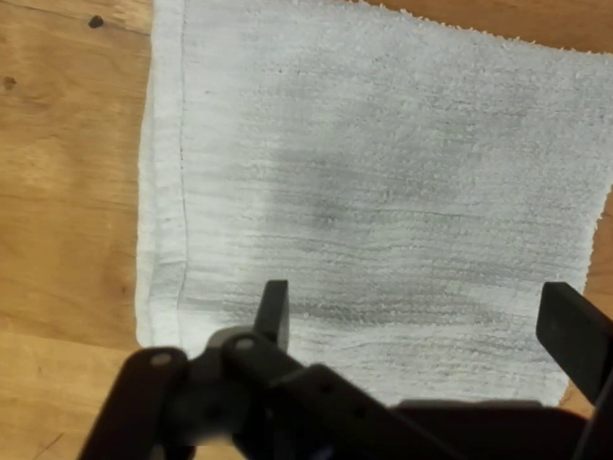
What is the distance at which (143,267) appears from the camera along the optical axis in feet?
0.75

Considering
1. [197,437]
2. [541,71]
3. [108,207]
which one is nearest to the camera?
[197,437]

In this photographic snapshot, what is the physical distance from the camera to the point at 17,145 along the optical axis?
0.22 meters

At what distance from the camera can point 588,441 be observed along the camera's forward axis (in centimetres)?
7.3

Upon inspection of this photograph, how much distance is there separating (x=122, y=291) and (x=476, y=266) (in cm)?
17.7

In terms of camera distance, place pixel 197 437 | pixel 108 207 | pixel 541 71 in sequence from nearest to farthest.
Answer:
pixel 197 437 → pixel 541 71 → pixel 108 207

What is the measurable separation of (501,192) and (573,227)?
4.0 cm

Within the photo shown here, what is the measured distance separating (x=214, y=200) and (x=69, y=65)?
85 millimetres

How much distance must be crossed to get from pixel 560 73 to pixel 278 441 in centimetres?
19.2

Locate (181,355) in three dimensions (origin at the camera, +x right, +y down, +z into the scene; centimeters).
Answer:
(-2.9, 2.9, 11.1)

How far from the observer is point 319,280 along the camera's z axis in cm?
23.4

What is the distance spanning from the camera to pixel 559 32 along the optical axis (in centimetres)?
20.6

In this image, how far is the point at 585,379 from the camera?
0.13 metres

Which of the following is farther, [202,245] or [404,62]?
[202,245]

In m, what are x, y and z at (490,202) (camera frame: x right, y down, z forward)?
(0.088, -0.013, 0.220)

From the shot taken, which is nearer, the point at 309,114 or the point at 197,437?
the point at 197,437

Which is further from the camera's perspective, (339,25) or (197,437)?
(339,25)

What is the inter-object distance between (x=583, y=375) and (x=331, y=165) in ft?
0.44

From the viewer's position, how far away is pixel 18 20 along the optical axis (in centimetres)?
20.7

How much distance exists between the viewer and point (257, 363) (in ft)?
0.35

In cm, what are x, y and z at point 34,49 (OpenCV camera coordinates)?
(-11.8, -7.9, 21.0)

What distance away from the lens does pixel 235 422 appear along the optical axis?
0.12m

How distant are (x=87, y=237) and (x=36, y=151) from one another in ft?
0.15
